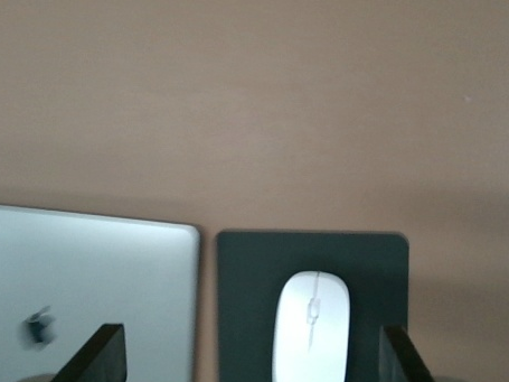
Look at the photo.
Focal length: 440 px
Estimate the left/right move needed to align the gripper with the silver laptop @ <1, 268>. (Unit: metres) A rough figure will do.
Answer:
Left: 0.25 m.
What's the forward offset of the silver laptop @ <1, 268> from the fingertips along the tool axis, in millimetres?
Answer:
240 mm.
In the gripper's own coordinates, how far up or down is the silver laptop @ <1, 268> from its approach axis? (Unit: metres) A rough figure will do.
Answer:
Down: 0.04 m.
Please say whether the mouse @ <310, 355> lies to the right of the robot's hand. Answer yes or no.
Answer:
Yes.
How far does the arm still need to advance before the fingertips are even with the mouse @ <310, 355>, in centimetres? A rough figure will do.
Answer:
18 cm.
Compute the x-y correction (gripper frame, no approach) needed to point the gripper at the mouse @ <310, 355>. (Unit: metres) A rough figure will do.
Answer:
Right: 0.03 m and down: 0.09 m.
